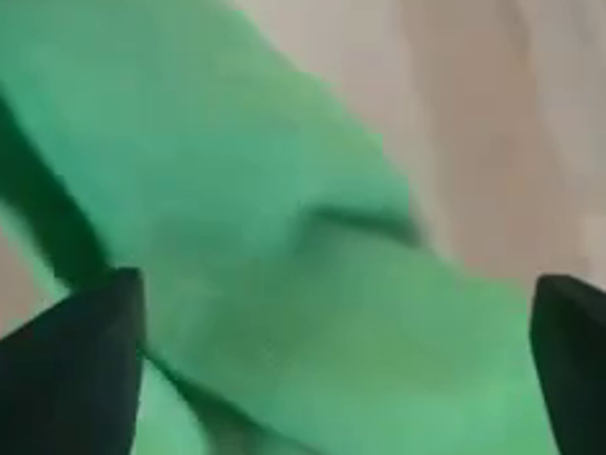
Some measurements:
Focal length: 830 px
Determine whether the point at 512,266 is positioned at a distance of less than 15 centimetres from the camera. No
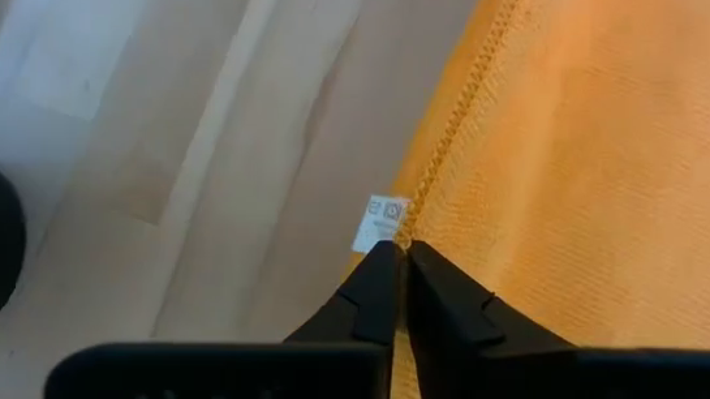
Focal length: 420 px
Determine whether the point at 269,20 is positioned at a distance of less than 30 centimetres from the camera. Yes
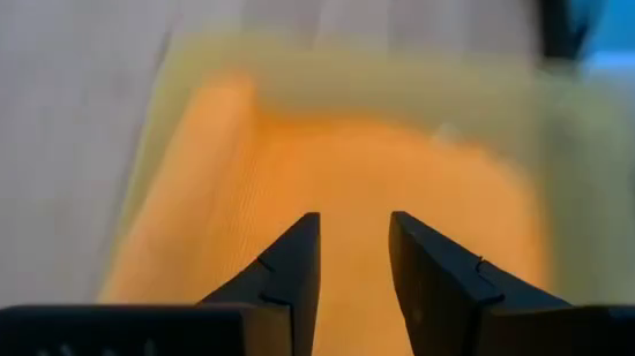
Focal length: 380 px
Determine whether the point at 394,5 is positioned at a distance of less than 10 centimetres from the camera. No
